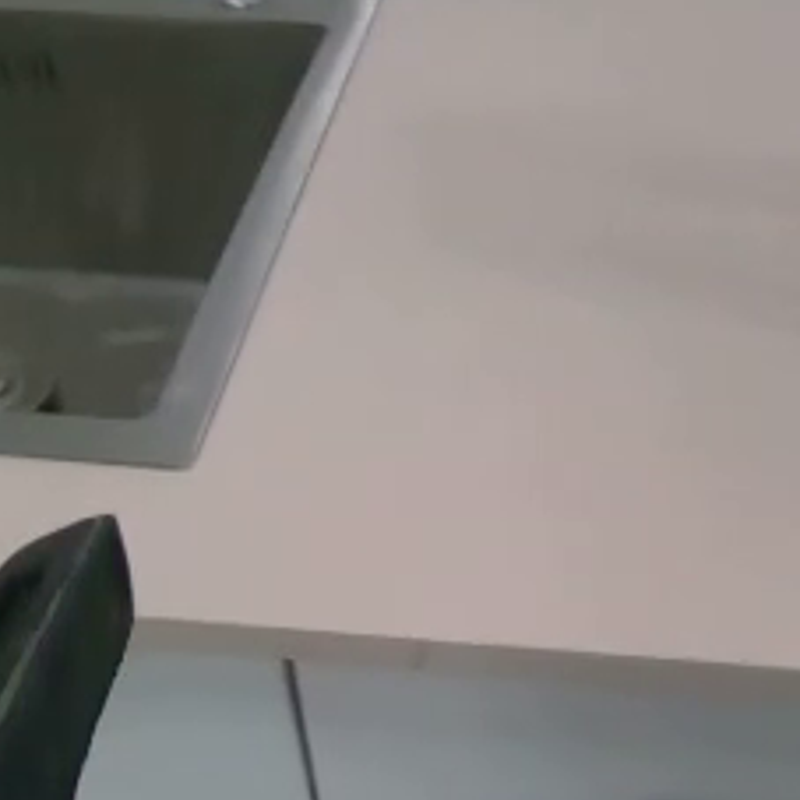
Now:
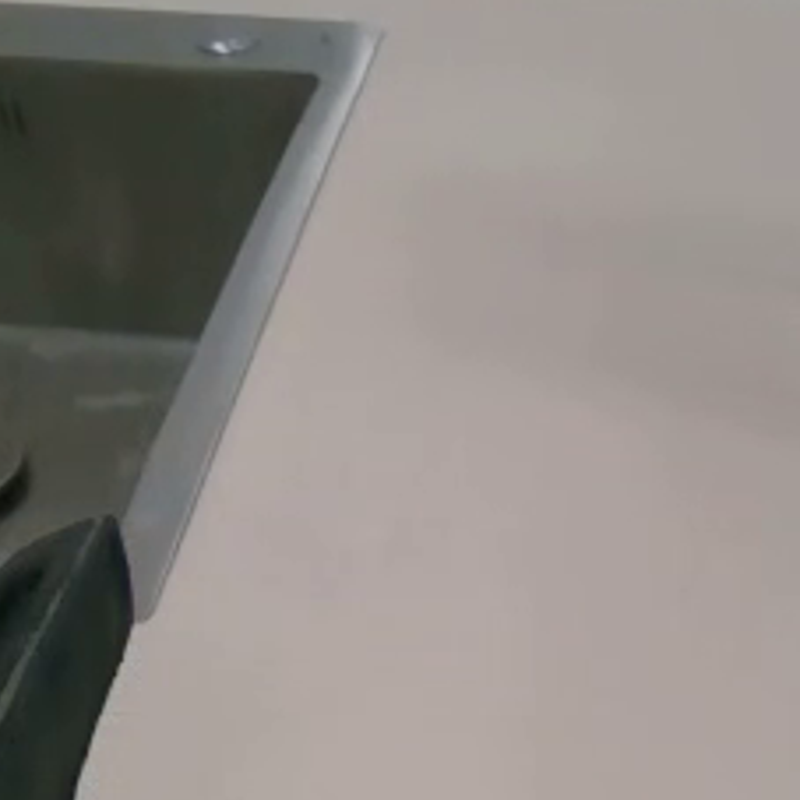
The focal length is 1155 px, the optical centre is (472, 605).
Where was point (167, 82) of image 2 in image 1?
[182, 33]
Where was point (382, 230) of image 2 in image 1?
[385, 154]
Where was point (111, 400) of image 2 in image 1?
[133, 334]
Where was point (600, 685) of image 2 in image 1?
[587, 513]
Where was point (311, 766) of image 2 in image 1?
[337, 576]
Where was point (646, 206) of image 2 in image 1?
[625, 132]
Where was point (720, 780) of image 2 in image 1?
[692, 584]
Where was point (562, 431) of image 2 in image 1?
[550, 315]
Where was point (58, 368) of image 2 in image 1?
[80, 308]
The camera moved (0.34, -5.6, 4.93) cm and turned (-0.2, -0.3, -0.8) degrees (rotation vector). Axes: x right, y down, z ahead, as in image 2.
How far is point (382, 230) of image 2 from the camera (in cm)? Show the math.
Match in image 1: (385, 154)
Lens distortion: small
With the camera's turn undone = (385, 154) rotated by (0.2, 0.3, 0.8) degrees = (397, 148)
Parallax in y = 148 − 230 = -82 px
Pixels from centre = 148 − 605 = -457 px
Depth = (focal length × move down − pixels from centre × move ahead) / parallax = (1155 × (-5.6) − (-457) × 4.93) / (-82) = (-6468 − (-2253.01)) / (-82) = -4214.99 / (-82) = 51.4 cm
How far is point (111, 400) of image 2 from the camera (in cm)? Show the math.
Match in image 1: (133, 334)
Lens distortion: small
With the camera's turn undone = (133, 334) rotated by (0.2, 0.3, 0.8) degrees = (143, 325)
Parallax in y = 325 − 400 = -75 px
Pixels from centre = 325 − 605 = -280 px
Depth = (focal length × move down − pixels from centre × move ahead) / parallax = (1155 × (-5.6) − (-280) × 4.93) / (-75) = (-6468 − (-1380.4)) / (-75) = -5087.6 / (-75) = 67.8 cm
